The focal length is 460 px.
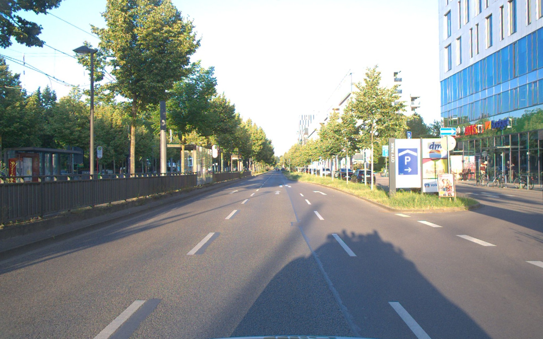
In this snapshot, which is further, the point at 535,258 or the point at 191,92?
the point at 191,92

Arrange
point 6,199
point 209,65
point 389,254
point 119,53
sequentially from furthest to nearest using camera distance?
point 209,65 → point 119,53 → point 6,199 → point 389,254

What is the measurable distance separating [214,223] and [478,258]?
7.25m

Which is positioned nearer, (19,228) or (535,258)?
(535,258)

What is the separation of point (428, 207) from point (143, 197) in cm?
1083

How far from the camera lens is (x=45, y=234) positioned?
9.46 metres

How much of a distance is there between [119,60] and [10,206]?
999cm

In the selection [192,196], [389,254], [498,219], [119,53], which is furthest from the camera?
[192,196]

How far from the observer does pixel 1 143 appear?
1851 inches

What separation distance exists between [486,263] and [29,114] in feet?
94.3

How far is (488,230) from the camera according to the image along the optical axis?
1107cm

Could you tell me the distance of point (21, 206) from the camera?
955 centimetres

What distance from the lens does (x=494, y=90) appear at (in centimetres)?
3997

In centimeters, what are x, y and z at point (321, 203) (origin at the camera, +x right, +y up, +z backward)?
(204, -155, -2036)

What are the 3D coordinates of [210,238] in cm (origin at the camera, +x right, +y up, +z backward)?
(-141, -149, -990)

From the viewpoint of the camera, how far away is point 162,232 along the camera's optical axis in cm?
1078

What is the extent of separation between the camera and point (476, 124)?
42665 mm

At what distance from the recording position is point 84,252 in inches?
325

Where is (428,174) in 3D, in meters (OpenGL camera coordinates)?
(7.26, -0.36, -21.67)

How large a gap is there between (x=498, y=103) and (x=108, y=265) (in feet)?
129

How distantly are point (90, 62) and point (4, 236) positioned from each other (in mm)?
11125

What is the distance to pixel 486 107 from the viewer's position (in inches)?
1625

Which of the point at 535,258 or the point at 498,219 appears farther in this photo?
the point at 498,219
